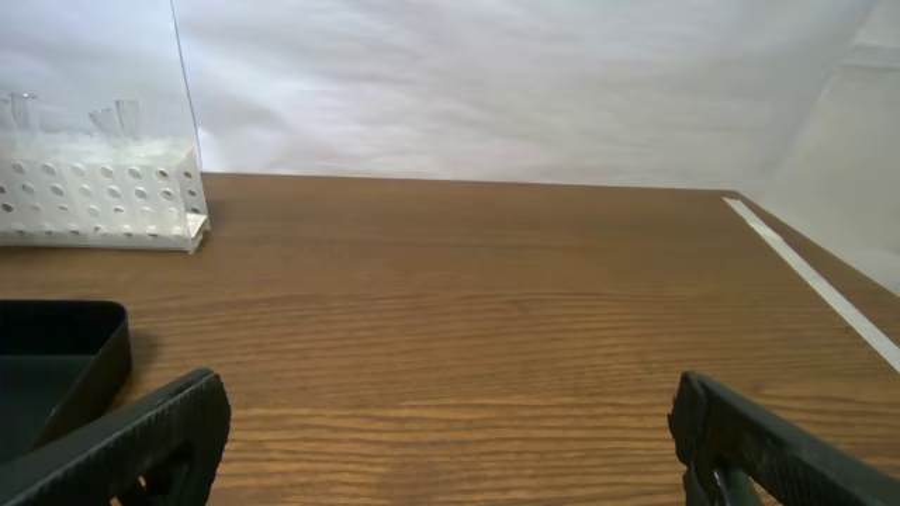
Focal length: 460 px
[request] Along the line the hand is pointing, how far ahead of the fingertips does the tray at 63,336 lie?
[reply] Something like 16.6 cm.
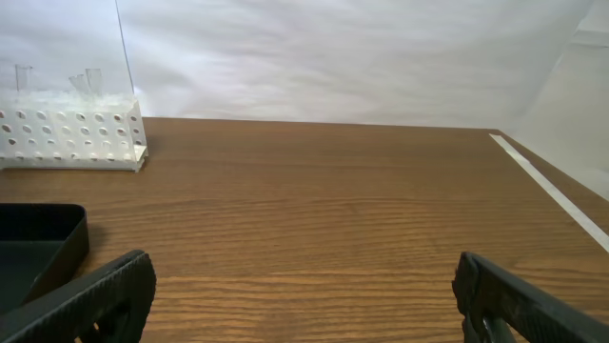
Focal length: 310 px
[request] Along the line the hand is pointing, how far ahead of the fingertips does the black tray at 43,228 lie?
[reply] Something like 16.6 cm.
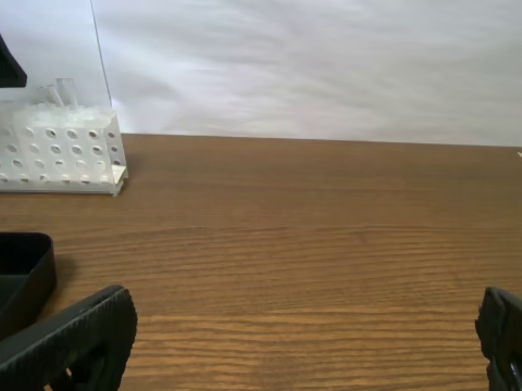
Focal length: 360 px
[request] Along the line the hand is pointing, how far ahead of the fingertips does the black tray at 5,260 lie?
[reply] Something like 16.6 cm.
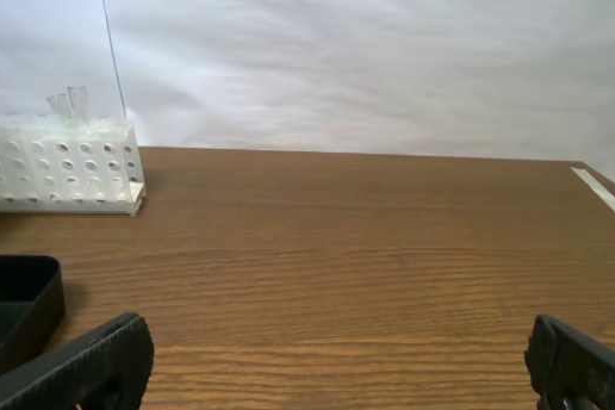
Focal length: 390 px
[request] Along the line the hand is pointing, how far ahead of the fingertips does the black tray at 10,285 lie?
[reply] Something like 16.6 cm.
